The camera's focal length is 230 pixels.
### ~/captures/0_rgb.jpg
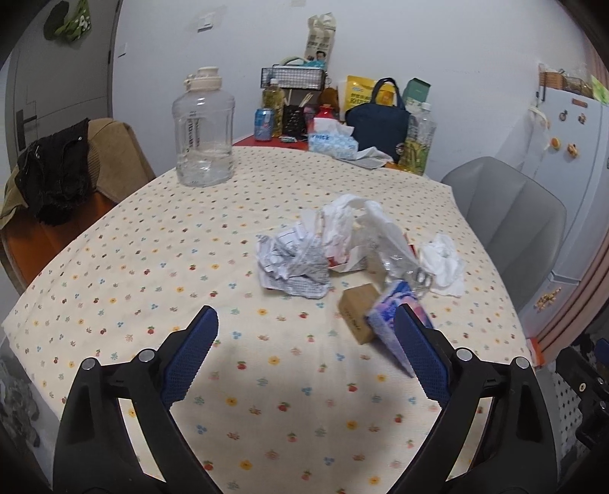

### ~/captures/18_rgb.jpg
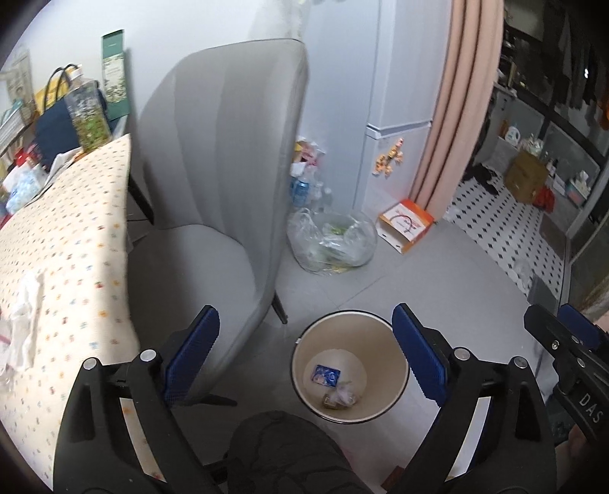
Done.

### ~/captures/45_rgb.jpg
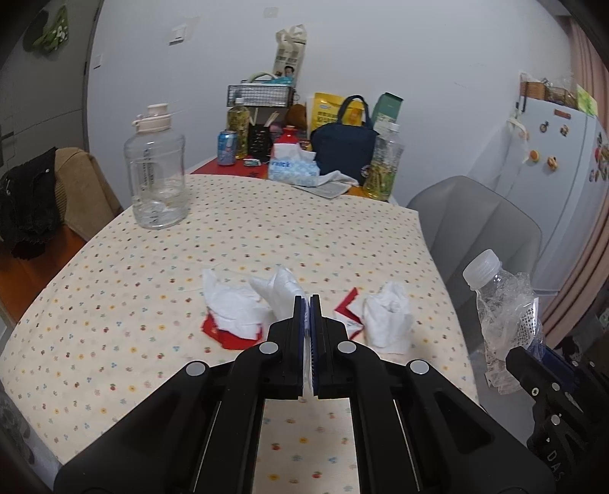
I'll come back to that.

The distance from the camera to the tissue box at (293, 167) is 61.4cm.
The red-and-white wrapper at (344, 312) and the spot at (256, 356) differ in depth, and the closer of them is the spot at (256, 356).
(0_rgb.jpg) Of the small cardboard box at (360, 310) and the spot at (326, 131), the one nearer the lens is the small cardboard box at (360, 310).
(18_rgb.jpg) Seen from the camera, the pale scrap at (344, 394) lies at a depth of 53.7cm.
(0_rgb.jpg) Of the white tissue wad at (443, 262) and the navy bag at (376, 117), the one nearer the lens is the white tissue wad.
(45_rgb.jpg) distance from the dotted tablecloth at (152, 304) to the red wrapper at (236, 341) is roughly 12.6cm
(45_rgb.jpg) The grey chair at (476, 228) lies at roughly 57.0cm from the camera.
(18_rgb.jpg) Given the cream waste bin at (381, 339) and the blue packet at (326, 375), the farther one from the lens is the blue packet.
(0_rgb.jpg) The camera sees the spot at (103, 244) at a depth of 23.7cm.
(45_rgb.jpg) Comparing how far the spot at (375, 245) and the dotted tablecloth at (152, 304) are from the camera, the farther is the spot at (375, 245).
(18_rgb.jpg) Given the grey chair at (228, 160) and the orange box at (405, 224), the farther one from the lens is the orange box.
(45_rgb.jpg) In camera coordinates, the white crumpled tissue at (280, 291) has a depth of 16.7cm.
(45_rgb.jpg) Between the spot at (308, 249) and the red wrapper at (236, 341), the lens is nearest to the red wrapper at (236, 341).
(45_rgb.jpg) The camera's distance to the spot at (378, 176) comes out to 63.5cm.
